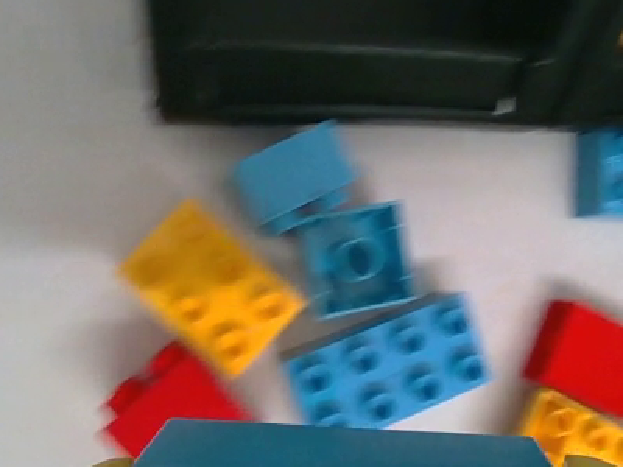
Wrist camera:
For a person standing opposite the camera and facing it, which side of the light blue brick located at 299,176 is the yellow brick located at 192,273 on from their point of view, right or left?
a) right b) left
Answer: a
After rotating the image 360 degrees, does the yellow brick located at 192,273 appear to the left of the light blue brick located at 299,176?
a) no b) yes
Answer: b
